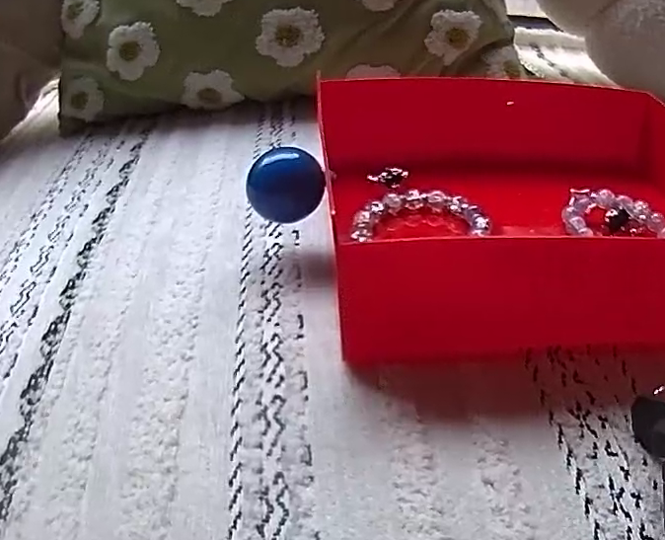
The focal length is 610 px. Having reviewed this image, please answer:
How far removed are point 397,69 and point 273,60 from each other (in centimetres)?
8.7

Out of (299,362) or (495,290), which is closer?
(495,290)

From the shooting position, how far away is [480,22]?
1.382ft

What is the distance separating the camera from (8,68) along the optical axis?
0.44 meters

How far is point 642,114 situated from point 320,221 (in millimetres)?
213

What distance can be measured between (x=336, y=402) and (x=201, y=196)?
0.18m

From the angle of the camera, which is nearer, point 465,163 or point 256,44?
point 465,163

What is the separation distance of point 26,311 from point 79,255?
0.05m

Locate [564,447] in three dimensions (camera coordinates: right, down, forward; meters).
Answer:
(0.077, 0.056, 0.183)

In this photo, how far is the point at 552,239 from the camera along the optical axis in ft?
0.61

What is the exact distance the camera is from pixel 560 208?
0.31 meters

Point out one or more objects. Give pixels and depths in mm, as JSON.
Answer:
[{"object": "blue ball", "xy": [286, 186], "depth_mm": 258}, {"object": "tray", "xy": [566, 298], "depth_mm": 200}]

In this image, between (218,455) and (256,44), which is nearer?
(218,455)

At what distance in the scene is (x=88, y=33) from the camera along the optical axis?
0.44 meters

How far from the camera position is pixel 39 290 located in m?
0.28

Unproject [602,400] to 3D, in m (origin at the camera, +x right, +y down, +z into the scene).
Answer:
(0.097, 0.043, 0.199)

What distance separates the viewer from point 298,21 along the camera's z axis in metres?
0.41

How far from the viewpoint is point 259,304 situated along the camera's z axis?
255 mm
